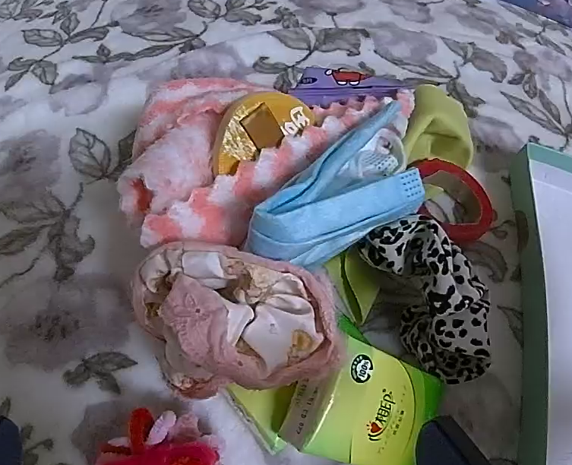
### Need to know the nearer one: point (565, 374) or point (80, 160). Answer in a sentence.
That would be point (565, 374).

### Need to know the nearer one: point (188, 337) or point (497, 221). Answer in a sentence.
That would be point (188, 337).

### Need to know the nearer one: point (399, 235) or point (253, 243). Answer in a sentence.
That would be point (253, 243).

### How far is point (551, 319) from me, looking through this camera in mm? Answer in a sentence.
The depth is 244 mm.

